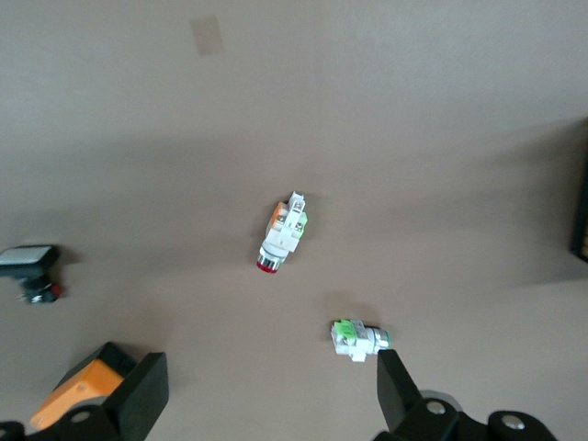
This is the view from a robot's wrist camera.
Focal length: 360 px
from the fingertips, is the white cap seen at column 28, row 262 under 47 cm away Yes
